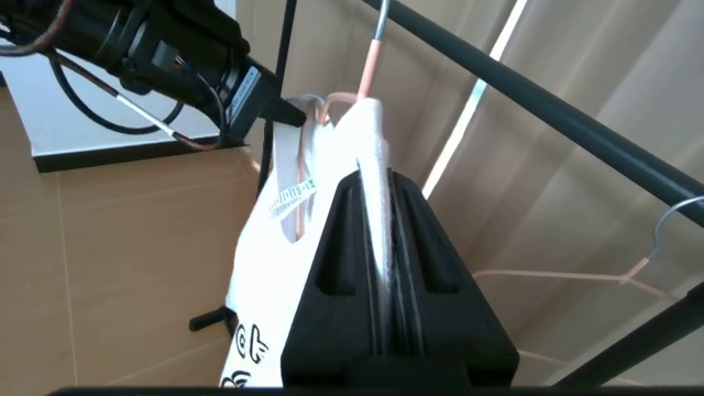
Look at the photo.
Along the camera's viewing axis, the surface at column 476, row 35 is 25.4 in out.
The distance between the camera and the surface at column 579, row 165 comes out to 21.7 in.
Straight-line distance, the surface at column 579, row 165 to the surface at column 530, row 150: 3.3 in.
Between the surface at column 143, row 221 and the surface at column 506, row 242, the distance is 58.3 in.
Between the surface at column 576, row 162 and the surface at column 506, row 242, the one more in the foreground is the surface at column 576, row 162.
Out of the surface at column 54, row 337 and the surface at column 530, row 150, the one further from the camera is the surface at column 54, row 337.
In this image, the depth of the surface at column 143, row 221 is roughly 60.6 in.
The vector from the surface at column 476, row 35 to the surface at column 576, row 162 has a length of 11.3 in.
